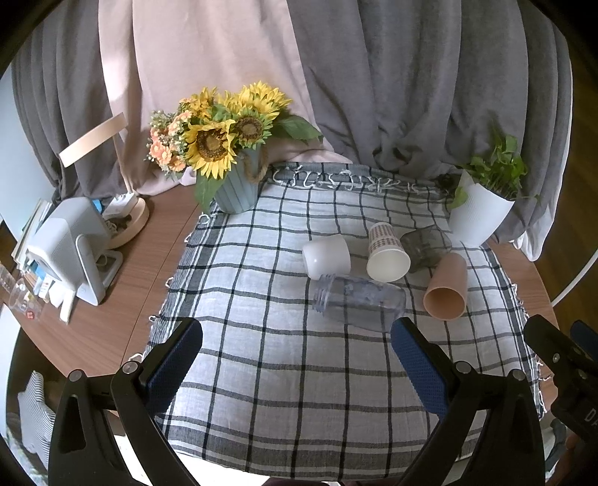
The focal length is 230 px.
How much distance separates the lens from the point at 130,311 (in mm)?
341

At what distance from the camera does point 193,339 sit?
9.5cm

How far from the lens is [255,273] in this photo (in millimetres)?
392

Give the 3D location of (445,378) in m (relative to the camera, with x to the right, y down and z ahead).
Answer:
(0.052, 0.043, 0.058)

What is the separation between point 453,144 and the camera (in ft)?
1.489

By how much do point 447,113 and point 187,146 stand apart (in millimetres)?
509

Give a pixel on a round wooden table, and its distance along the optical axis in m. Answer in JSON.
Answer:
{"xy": [123, 295], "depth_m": 0.363}

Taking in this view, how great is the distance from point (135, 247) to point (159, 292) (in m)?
0.173

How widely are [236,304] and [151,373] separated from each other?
0.969 ft

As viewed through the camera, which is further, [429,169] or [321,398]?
[429,169]

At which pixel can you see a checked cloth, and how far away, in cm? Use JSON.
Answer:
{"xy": [283, 374], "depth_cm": 28.1}

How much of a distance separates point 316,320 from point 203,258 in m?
0.241

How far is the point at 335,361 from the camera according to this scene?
0.291 metres

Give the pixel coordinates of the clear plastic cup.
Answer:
(358, 301)

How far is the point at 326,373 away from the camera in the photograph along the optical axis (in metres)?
0.281

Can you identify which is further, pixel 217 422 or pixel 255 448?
pixel 217 422

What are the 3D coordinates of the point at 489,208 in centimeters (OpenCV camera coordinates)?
(38.9, -9.1, 33.3)

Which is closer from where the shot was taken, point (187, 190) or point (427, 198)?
point (427, 198)

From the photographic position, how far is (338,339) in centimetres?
31.4

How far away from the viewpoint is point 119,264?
406 mm
